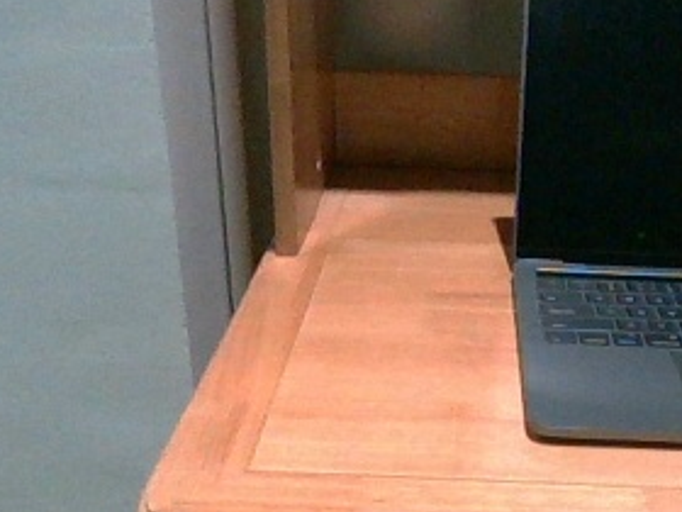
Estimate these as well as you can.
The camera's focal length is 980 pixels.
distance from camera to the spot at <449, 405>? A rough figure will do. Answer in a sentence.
In this image, the depth of the spot at <449, 405> is roughly 46 centimeters.
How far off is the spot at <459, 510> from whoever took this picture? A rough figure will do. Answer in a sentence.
From the viewpoint of this photo, the spot at <459, 510> is 38 centimeters away.
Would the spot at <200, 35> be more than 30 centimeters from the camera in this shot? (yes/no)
Yes.
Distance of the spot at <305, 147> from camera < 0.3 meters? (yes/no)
No.
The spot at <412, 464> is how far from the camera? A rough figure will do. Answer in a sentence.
Measured from the camera, the spot at <412, 464> is 41 centimeters away.
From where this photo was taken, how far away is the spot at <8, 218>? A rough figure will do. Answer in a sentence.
From the viewpoint of this photo, the spot at <8, 218> is 68 centimeters away.
